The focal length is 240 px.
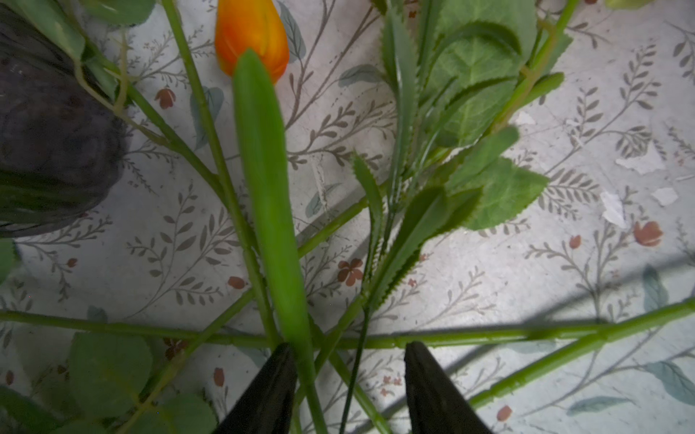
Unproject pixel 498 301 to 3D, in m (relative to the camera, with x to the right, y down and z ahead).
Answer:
(0.074, 0.039, 0.120)

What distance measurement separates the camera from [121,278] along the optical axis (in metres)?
0.137

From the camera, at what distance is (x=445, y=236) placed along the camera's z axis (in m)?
0.122

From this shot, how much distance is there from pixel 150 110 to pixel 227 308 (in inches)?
4.03

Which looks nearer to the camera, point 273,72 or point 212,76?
point 273,72

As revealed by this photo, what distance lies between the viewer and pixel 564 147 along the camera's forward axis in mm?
118

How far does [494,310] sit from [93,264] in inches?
8.58

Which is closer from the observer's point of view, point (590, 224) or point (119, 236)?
point (590, 224)

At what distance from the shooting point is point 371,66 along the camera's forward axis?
0.127 meters

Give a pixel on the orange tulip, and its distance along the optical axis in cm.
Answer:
(251, 37), 10.3 cm

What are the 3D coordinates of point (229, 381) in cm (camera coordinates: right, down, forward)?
(-6.3, 8.3, 13.1)

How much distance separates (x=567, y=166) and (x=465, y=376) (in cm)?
10.8

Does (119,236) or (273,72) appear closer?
(273,72)

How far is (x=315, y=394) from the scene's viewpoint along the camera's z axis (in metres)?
0.118

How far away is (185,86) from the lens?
0.443ft

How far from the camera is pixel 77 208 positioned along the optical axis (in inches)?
4.85

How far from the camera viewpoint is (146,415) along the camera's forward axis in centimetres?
12.1

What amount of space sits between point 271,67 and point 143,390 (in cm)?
16.0
